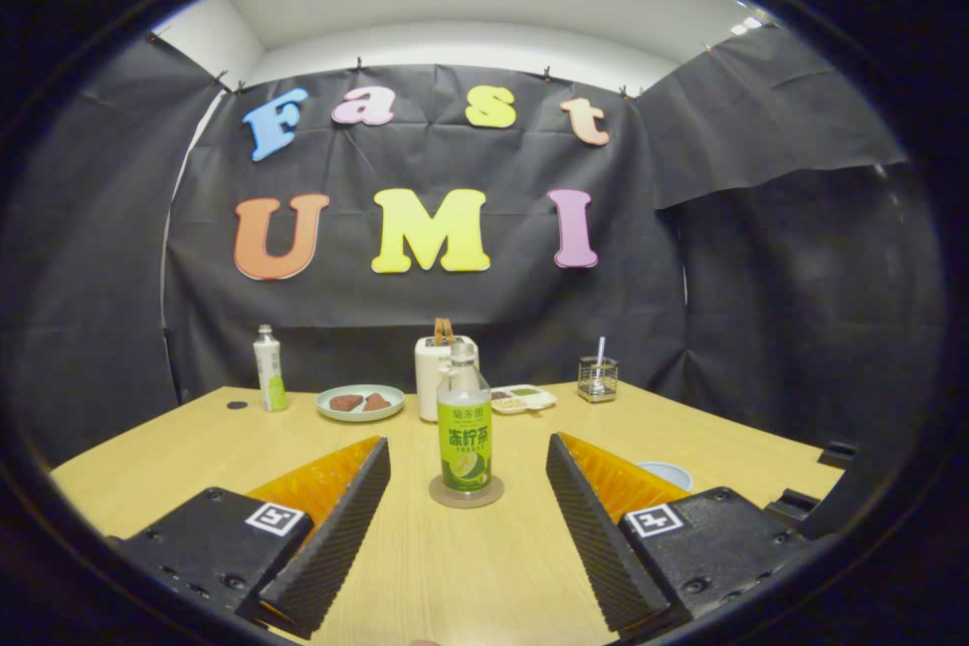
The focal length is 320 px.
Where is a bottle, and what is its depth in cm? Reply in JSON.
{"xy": [463, 395], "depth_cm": 33.1}
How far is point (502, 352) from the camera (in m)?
0.903
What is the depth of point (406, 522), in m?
0.260
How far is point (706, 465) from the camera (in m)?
0.303
